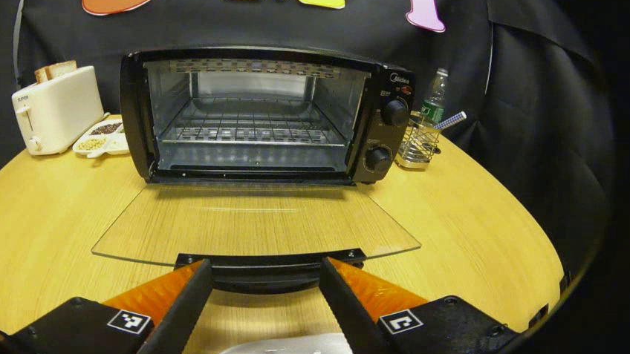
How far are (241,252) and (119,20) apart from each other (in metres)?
0.689

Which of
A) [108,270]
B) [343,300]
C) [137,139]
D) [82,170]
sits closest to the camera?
[343,300]

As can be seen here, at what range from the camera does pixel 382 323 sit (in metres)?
0.073

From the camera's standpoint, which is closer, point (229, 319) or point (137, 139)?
point (229, 319)

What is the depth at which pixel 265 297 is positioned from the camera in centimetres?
17.9

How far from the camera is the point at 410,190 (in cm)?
36.9

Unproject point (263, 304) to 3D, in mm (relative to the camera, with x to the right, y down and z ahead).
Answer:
(-38, 124, 171)

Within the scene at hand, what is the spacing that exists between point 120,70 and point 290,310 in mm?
308

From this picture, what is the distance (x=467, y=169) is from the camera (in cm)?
49.0

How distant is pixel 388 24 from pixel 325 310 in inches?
29.98

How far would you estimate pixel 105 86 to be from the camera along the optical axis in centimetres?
39.3

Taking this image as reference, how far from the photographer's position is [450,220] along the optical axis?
1.045ft

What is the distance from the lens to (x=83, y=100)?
0.282m

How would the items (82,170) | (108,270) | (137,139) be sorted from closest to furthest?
(108,270)
(137,139)
(82,170)

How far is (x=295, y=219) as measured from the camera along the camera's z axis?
271 mm

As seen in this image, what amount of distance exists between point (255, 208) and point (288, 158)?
0.290 feet

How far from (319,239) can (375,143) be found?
0.485 feet

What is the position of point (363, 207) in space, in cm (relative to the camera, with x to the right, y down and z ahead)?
(6.6, 4.6, 31.3)

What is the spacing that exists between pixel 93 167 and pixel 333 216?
0.380 m

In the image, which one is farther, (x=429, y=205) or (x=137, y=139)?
(x=429, y=205)

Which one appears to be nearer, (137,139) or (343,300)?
(343,300)

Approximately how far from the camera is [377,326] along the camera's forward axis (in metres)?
0.074

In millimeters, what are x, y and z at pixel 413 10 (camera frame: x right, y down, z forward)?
(350, -575, 523)
